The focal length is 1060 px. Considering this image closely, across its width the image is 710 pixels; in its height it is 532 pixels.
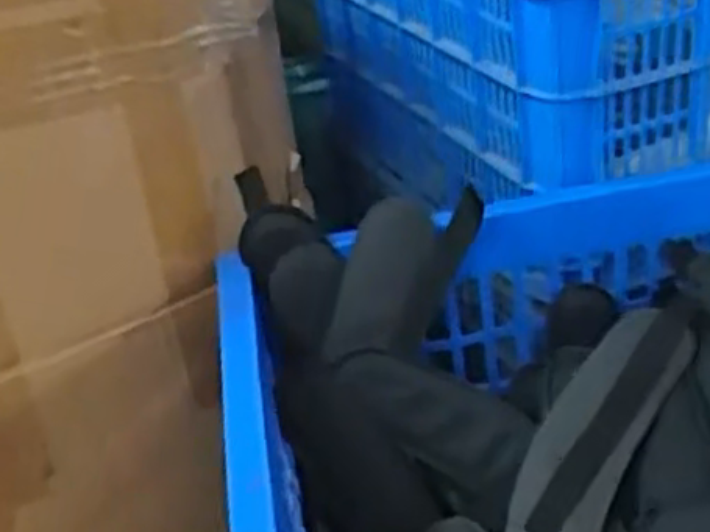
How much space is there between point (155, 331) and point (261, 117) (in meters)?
0.203

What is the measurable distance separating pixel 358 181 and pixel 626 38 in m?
0.451

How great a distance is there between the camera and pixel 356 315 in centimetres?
82.9

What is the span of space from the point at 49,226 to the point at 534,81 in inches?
16.61

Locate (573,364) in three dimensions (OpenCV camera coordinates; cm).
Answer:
(17.8, 8.0, 84.9)

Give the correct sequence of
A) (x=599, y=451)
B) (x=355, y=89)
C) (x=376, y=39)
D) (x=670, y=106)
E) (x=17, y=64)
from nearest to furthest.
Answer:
(x=17, y=64) → (x=599, y=451) → (x=670, y=106) → (x=376, y=39) → (x=355, y=89)

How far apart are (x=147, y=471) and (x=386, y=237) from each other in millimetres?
256

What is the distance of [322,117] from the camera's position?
1.468 meters

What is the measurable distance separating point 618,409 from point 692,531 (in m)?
0.116

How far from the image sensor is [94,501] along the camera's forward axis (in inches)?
31.65

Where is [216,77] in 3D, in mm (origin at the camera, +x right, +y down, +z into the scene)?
(-105, -144, 825)

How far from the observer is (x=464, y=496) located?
0.819 m

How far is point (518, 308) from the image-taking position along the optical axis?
37.41 inches

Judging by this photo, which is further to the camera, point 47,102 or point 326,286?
point 326,286

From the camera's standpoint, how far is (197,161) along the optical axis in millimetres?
828

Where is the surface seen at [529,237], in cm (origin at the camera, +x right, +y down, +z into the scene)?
(14.4, -2.3, 86.7)

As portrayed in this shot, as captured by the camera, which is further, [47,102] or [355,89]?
[355,89]

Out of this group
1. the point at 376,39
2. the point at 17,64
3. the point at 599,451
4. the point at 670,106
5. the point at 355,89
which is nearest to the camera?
the point at 17,64

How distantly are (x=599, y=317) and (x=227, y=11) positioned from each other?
0.382m

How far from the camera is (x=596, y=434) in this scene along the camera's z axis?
78.5cm

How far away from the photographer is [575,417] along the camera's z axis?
31.25 inches

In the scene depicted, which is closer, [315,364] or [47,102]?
[47,102]

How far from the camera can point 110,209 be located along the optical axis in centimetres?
77.1
